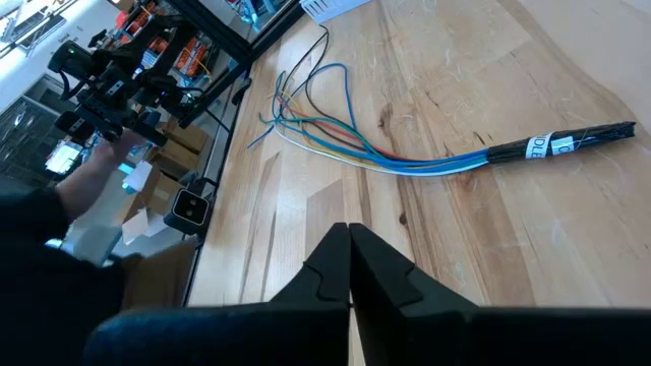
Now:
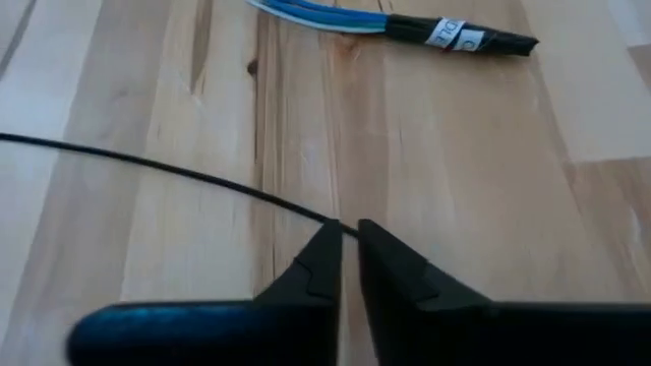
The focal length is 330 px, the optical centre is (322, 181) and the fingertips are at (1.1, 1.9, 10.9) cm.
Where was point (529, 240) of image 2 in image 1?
out of view
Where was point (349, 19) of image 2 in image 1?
[459, 163]
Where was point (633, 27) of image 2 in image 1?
out of view
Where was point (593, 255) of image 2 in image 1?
out of view
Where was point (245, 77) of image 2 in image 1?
[399, 227]
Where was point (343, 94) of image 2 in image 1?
[472, 219]
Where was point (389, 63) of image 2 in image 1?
[502, 184]
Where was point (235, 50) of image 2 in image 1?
[388, 209]
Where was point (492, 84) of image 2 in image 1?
[606, 171]
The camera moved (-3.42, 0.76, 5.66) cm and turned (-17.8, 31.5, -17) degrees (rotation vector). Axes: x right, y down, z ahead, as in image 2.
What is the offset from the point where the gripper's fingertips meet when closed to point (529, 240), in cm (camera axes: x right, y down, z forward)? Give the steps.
Match in image 1: out of view, so can't triangulate
Depth by eye ≈ 11.7 cm
Right of the camera = (x - centre x) · depth / focal length = (529 - 322) · 11.7 / 330 = 7.3 cm
Down from the camera = (y - centre y) · depth / focal length = (240 - 181) · 11.7 / 330 = 2.1 cm
From the fingertips = (right, down, depth) - fingertips = (7.3, 2.1, 11.7) - (1.1, 1.9, 10.9) = (6.2, 0.2, 0.8) cm
Between the fingers? no
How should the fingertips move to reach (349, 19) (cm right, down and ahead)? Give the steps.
Match in image 1: (459, 163)
Lens distortion: small
Corrected for the turn = (459, 163) rotated by (17.8, -31.5, 17) degrees = (288, 73)
Parallax in x = 288 - 349 = -61 px
Pixels from centre = 288 - 322 = -34 px
Depth = (focal length · move right - pixels from centre · move ahead) / parallax = (330 · (-3.42) - (-34) · 5.66) / (-61) = (-1128.6 - (-192.44)) / (-61) = -936.16 / (-61) = 15.3 cm
Right of the camera = (x - centre x) · depth / focal length = (349 - 322) · 15.3 / 330 = 1.3 cm
Down from the camera = (y - centre y) · depth / focal length = (19 - 181) · 15.3 / 330 = -7.5 cm
From the fingertips = (right, down, depth) - fingertips = (1.3, -7.5, 15.3) - (1.1, 1.9, 10.9) = (0.2, -9.4, 4.4) cm
Between the fingers? no
